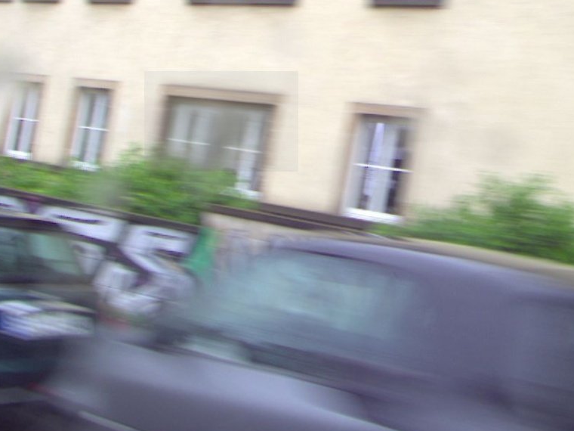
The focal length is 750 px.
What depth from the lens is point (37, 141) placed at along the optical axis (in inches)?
722

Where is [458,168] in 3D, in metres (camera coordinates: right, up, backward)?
(2.87, 0.74, -12.23)

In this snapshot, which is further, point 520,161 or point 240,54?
point 240,54

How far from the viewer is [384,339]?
3.75m

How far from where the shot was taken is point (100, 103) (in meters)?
17.6

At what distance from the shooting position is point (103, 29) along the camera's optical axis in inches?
689

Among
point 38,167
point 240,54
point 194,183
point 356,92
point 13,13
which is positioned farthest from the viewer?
point 13,13

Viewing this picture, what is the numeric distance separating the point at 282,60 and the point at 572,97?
5.69 meters

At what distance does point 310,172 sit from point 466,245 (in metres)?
5.34

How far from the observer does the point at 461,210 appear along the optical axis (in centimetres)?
1015

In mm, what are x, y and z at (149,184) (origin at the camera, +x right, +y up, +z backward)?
(-2104, 452, -11899)

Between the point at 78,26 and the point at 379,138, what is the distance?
7.75m

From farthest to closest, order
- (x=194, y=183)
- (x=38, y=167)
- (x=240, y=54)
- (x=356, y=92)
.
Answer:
(x=38, y=167) > (x=240, y=54) > (x=356, y=92) > (x=194, y=183)

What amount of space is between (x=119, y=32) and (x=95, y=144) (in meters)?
2.47

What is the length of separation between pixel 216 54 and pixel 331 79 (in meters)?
2.87

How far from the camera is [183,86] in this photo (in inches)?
626

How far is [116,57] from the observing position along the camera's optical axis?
17177mm

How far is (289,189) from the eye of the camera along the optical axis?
1411 centimetres

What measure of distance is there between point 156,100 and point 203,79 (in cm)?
133

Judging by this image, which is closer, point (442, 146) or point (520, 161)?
point (520, 161)

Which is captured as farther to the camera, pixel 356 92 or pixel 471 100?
pixel 356 92

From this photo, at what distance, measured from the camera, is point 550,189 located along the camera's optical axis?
1128cm

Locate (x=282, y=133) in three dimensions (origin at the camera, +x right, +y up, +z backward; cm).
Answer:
(-5, 150, -1431)
